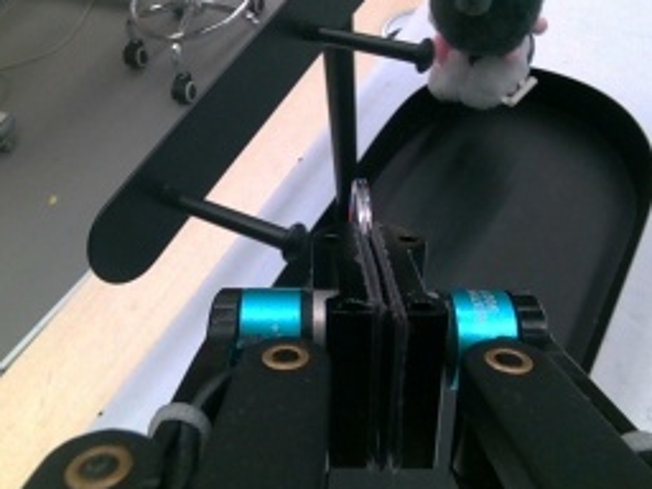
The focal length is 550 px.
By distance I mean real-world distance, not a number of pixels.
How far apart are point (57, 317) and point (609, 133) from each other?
371mm

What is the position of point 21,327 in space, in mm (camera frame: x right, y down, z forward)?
(-622, 170, 1109)

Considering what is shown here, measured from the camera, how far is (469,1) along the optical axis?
0.244 m

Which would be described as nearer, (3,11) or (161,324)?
(161,324)

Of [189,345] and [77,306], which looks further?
[77,306]

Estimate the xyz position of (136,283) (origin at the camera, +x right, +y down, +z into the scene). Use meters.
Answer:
(-0.126, 0.026, 0.364)

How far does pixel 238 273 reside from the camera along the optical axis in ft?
1.140

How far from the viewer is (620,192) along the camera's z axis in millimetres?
332

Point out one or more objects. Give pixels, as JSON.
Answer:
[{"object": "thin clear ring", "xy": [357, 199]}]

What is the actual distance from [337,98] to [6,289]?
46.05 inches

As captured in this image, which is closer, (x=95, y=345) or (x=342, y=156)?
(x=342, y=156)

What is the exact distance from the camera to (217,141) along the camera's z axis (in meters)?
0.149

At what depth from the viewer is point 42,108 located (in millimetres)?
1430

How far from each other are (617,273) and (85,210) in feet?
3.853

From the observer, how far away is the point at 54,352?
13.65 inches

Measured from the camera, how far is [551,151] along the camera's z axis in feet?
1.162

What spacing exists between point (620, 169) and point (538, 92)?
69 millimetres

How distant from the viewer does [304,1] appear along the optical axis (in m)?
0.161
